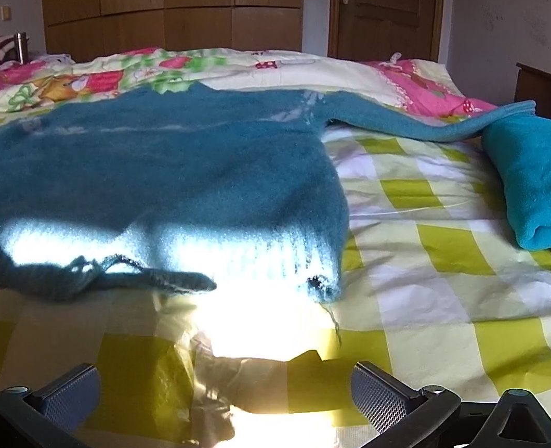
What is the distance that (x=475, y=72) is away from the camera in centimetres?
232.9

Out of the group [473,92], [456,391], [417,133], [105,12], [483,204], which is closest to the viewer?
[456,391]

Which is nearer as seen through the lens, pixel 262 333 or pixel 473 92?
pixel 262 333

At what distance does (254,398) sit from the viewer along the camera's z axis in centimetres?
16.1

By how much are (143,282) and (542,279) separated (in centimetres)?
28.2

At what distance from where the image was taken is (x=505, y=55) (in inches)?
76.26

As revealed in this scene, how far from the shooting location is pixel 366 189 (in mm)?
367

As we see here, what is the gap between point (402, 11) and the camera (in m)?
2.528

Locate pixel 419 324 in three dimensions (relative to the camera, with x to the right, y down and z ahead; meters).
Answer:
(0.080, 0.052, 0.197)

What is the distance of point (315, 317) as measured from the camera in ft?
0.657

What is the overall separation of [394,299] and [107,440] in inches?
6.63

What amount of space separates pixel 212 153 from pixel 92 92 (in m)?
0.464

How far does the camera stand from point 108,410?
150 millimetres

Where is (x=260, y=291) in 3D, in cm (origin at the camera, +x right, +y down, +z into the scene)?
(-0.8, 3.8, 21.8)

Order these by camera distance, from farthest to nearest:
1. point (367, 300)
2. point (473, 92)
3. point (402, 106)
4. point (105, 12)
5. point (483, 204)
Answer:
1. point (473, 92)
2. point (105, 12)
3. point (402, 106)
4. point (483, 204)
5. point (367, 300)

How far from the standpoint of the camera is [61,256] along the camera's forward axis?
0.709ft

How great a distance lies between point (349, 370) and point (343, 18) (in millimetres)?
2902

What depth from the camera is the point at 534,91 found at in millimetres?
1210

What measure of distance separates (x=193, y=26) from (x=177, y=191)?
2146mm

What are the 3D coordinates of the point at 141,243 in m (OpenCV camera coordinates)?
(-0.082, 0.011, 0.229)

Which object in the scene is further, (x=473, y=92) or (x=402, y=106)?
(x=473, y=92)

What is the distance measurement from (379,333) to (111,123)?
1.551 feet
